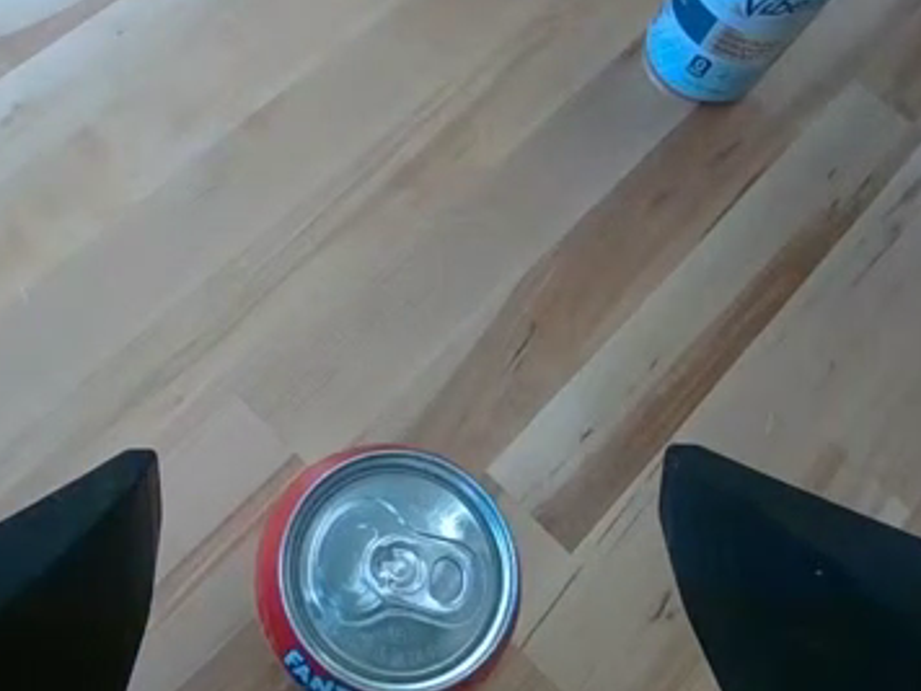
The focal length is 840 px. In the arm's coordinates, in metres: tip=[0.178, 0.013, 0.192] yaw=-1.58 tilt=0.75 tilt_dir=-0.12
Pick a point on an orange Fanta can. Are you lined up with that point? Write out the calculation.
Orange Fanta can: at (386, 578)
Going straight down, the gripper lands at: (344, 576)
Gap right in the image ≈ 0.010 m
Gap up in the image ≈ 0.000 m
Image right, in the arm's axes = (cos(yaw), sin(yaw)) = (cos(-1.58), sin(-1.58)) = (-0.009, -1.000)
Image up, in the arm's axes = (-sin(yaw), cos(yaw)) = (1.000, -0.009)
Move = gap right × image right + gap up × image up = 0.010 × (-0.009, -1.000) + 0.000 × (1.000, -0.009) = (0.000, -0.010) m
Goal = tip + move = (0.178, 0.013) + (0.000, -0.010) = (0.178, 0.003) m
Length of the move = √(0.000² + (-0.010)²) = 0.010 m
Lined up (within 0.02 m)? 0.010 < 0.02, so yes
